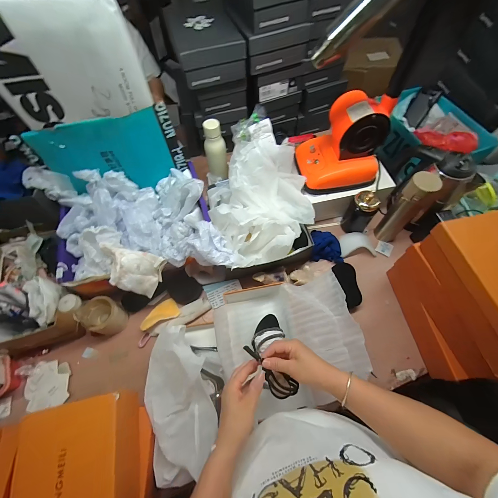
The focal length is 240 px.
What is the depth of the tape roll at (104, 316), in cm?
65.0
